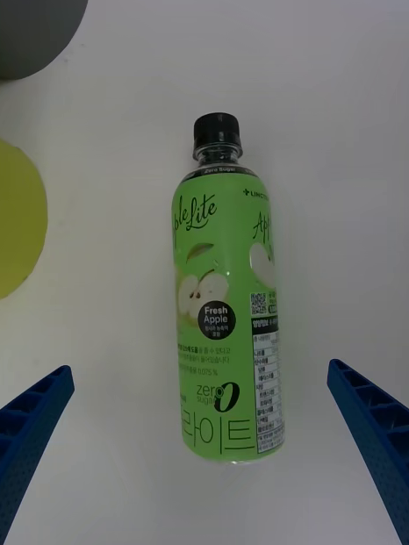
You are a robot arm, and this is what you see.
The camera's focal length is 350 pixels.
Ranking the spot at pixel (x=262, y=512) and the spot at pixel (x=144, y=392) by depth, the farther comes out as the spot at pixel (x=144, y=392).
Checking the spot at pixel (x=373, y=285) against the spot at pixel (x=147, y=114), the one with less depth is the spot at pixel (x=373, y=285).
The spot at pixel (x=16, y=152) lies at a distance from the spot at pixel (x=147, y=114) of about 5 inches.
